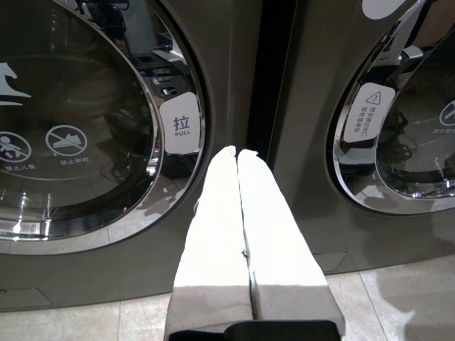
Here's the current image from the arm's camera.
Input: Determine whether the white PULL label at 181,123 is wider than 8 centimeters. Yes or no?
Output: no
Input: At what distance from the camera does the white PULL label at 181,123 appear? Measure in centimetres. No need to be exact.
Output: Roughly 44 centimeters from the viewpoint.
